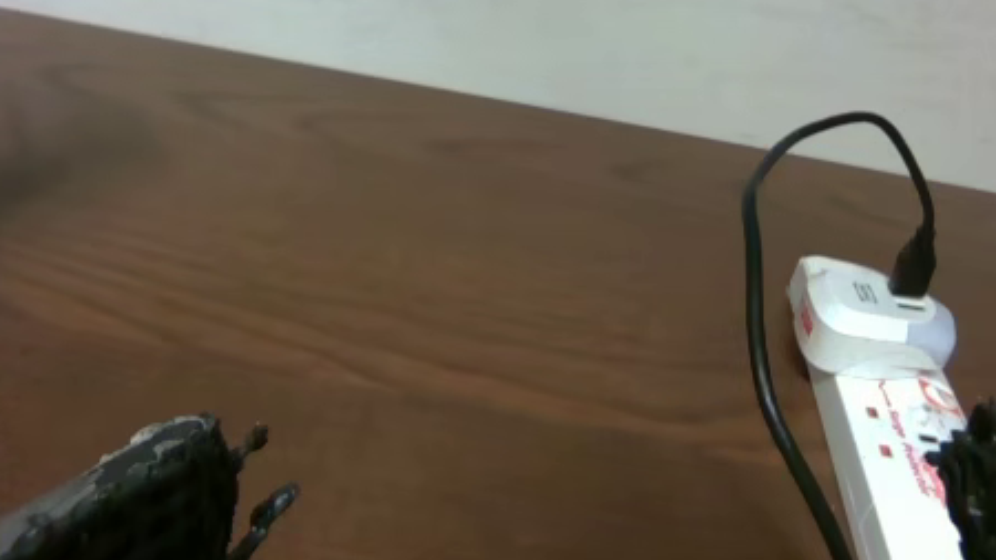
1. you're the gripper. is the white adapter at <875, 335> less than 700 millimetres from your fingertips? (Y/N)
Y
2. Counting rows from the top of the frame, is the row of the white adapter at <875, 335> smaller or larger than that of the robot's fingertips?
smaller
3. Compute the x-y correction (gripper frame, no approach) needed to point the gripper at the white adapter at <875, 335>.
right 141 millimetres; down 122 millimetres
